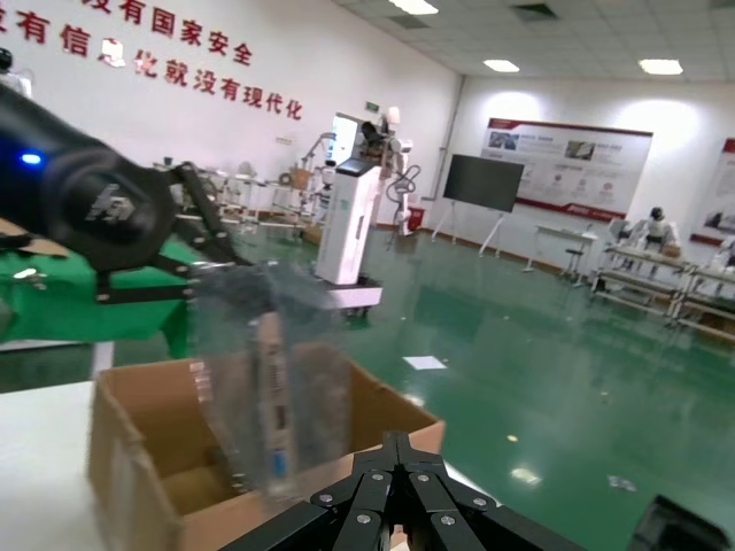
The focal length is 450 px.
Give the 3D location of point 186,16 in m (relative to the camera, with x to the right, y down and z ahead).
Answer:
(-2.383, -3.406, 5.787)

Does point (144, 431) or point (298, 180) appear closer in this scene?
point (144, 431)

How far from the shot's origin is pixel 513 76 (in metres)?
7.603

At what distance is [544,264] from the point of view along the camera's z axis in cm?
703.4

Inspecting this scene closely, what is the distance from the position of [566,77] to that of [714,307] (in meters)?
4.068

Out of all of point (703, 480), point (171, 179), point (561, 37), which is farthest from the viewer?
point (561, 37)

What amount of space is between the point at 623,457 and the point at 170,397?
2.498m

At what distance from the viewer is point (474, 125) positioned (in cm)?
789.4

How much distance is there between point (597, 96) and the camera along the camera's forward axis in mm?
6768

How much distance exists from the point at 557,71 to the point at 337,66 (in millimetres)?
3521

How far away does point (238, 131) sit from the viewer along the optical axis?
6669 mm

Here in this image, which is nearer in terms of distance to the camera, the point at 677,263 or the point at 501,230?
the point at 677,263

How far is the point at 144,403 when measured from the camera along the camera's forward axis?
20.75 inches

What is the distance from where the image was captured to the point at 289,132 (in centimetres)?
719.0

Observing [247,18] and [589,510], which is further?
[247,18]

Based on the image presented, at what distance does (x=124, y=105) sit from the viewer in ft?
18.534

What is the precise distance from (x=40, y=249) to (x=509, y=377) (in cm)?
268.0

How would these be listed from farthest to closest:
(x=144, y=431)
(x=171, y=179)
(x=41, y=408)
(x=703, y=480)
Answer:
(x=703, y=480), (x=41, y=408), (x=144, y=431), (x=171, y=179)

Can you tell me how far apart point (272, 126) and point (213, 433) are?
7006 millimetres

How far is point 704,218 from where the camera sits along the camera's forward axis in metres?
5.963

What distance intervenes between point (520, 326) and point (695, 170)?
4.022 m

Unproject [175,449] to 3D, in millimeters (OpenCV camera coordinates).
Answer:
(-250, 219, 573)

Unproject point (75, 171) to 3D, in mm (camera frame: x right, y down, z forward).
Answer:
(-183, -67, 277)
